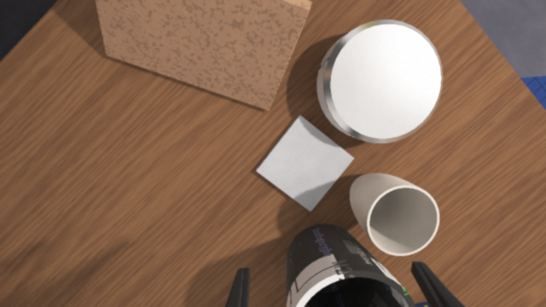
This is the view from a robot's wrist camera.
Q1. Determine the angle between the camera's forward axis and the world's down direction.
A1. 10°

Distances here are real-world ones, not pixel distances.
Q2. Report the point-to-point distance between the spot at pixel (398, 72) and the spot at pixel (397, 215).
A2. 0.107 metres

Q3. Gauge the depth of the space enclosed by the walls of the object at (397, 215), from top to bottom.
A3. 0.065 metres

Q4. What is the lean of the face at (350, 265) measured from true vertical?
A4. 3°

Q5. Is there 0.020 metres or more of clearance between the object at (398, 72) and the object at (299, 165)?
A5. no

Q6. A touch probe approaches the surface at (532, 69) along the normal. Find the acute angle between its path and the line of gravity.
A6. 90°

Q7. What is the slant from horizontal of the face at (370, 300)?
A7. 85°

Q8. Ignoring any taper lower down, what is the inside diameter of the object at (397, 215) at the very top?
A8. 0.044 metres

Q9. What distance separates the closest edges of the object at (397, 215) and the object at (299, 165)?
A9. 0.012 metres

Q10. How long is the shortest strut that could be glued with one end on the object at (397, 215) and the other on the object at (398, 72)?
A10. 0.023 metres

